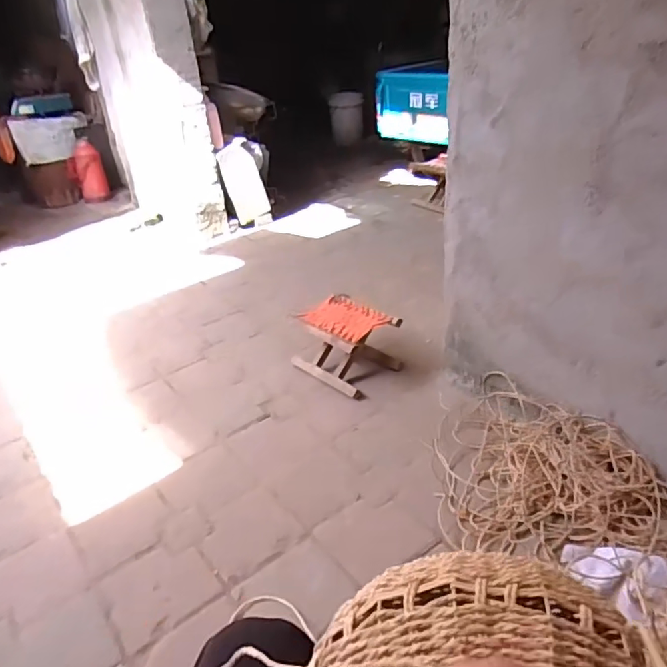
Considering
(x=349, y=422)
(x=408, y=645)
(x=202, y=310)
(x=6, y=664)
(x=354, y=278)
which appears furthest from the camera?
(x=354, y=278)

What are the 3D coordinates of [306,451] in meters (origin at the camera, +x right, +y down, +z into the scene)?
(-0.072, 0.312, 1.411)

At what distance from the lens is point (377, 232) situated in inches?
111.02

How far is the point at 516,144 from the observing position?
1.131 m

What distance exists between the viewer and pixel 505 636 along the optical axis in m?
0.356

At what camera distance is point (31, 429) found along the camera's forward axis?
162.4cm

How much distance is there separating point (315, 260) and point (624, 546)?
1.870 metres

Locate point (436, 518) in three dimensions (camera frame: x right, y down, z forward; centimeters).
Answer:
(22.8, 41.2, 117.6)

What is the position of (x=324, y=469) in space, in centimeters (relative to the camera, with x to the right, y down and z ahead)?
(-2.3, 34.5, 135.2)

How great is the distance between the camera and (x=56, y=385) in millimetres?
1842

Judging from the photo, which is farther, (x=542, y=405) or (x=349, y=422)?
(x=349, y=422)

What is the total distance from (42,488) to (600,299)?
4.660ft

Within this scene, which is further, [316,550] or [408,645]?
[316,550]

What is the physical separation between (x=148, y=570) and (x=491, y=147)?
3.835ft

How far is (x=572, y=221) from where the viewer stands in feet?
3.600

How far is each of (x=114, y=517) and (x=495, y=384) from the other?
3.398 feet

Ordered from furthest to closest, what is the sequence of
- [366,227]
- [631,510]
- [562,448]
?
1. [366,227]
2. [562,448]
3. [631,510]

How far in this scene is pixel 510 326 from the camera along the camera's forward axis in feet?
4.440

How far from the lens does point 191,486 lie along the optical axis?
4.409 ft

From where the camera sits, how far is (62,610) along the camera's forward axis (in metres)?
1.057

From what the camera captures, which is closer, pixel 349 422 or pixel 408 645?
pixel 408 645

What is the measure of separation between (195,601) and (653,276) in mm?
1093

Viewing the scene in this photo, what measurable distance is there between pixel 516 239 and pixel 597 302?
0.747 ft
